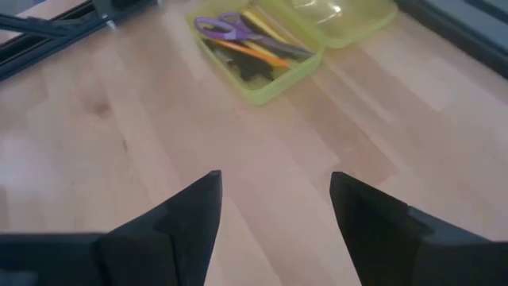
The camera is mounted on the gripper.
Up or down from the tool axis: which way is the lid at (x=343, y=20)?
up
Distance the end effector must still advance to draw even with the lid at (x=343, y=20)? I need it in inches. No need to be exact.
15 in
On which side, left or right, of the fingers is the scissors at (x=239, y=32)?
left
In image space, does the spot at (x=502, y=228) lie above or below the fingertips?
below
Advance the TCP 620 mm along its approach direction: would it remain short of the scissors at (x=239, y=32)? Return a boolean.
false
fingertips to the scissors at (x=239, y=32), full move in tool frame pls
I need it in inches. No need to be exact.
left by 1 in; up by 3 in; forward by 15 in
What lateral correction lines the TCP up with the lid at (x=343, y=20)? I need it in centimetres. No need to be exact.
right by 14 cm
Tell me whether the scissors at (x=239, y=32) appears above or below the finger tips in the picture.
above
